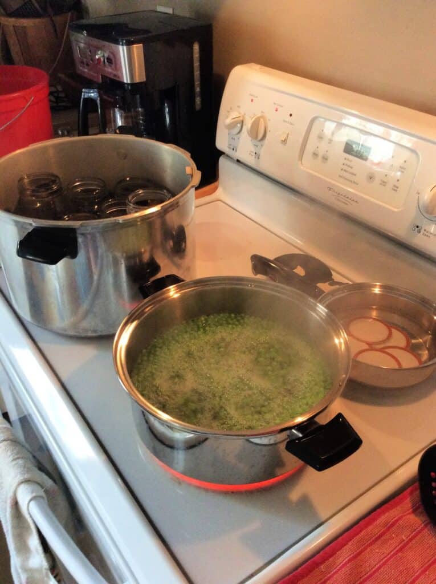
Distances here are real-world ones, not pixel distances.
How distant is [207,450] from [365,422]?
0.22m

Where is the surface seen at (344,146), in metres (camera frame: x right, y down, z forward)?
(0.18, -0.21, 0.70)

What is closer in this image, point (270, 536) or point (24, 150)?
point (270, 536)

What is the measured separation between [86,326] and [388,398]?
395mm

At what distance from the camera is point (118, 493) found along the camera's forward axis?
0.48 metres

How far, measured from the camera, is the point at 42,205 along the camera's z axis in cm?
74

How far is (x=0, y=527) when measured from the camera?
1313 mm

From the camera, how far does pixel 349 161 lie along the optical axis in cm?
70

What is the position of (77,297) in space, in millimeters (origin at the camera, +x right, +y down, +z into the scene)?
(-179, 8, 614)

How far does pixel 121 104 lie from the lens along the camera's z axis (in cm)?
95

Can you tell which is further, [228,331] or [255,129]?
[255,129]

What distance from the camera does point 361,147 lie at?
0.68m

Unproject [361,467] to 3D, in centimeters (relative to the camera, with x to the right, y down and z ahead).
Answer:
(15, 19, 51)

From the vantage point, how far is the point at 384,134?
0.65 meters

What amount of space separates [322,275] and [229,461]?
405 mm

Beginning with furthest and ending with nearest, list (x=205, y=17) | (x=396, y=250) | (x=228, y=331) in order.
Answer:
(x=205, y=17), (x=396, y=250), (x=228, y=331)

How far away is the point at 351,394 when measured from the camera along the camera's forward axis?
588 mm

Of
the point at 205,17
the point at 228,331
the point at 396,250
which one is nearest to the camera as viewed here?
the point at 228,331

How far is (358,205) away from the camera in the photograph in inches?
27.8

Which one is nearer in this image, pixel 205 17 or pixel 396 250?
pixel 396 250

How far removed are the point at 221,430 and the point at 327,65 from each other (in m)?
0.67

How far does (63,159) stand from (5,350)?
32cm

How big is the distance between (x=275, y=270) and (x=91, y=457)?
0.38 metres
